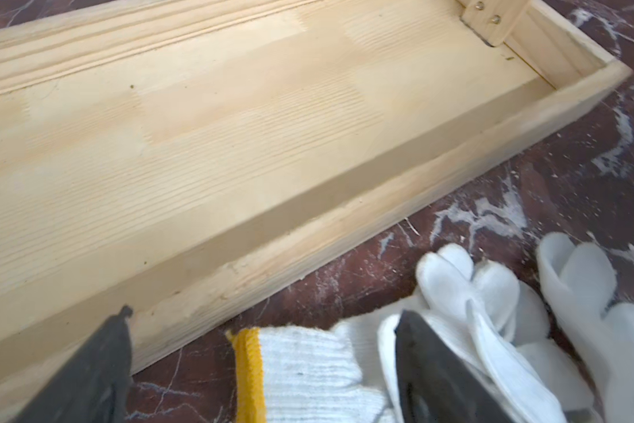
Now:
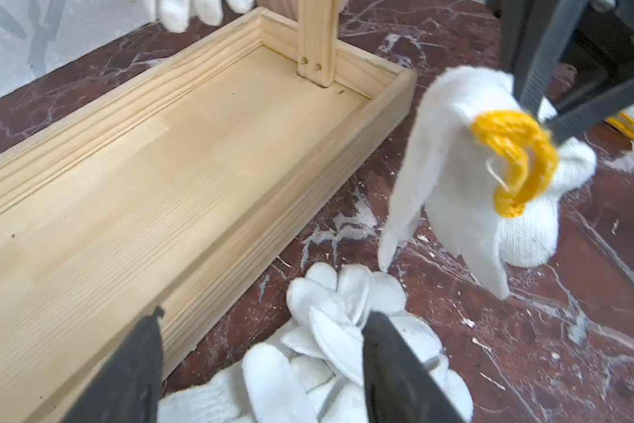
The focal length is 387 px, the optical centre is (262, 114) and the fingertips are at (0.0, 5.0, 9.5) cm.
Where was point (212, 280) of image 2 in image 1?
[356, 225]
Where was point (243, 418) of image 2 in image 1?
[372, 389]
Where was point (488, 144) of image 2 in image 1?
out of view
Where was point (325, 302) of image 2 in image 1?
[469, 296]
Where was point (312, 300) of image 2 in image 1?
[451, 286]
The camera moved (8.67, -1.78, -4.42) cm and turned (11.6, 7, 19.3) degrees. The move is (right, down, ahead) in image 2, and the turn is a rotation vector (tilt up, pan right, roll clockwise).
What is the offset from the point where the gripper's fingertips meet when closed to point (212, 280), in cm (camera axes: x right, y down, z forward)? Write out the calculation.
Match in image 1: (356, 225)
Lens distortion: small
Corrected for the turn = (356, 225) rotated by (-11.6, -7, -19.3) degrees = (359, 278)
Disparity in x = 359 - 212 = 147 px
Pixels from centre = 359 - 262 = 97 px
Depth = (focal length * move right - pixels from centre * move ahead) / disparity = (387 * 8.67 - 97 * (-4.42)) / 147 = (3355.29 - (-428.74)) / 147 = 3784.03 / 147 = 25.7 cm
Right of the camera: about -3.3 cm
Down from the camera: about 10.4 cm
From the fingertips = (right, down, depth) - fingertips = (-3.3, 10.4, 25.7) - (0.0, 5.0, 9.5) = (-3.3, 5.4, 16.2) cm
Would closing now pinch that exact spot? no
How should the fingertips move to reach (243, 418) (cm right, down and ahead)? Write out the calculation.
Match in image 1: (372, 389)
Lens distortion: small
Corrected for the turn = (372, 389) rotated by (-11.6, -7, -19.3) degrees = (446, 455)
Disparity in x = 446 - 243 = 203 px
Pixels from centre = 446 - 262 = 184 px
Depth = (focal length * move right - pixels from centre * move ahead) / disparity = (387 * 8.67 - 184 * (-4.42)) / 203 = (3355.29 - (-813.28)) / 203 = 4168.57 / 203 = 20.5 cm
Right of the camera: about -1.0 cm
Down from the camera: about 15.1 cm
From the fingertips = (right, down, depth) - fingertips = (-1.0, 15.1, 20.5) - (0.0, 5.0, 9.5) = (-1.0, 10.1, 11.0) cm
Would closing now pinch that exact spot? no
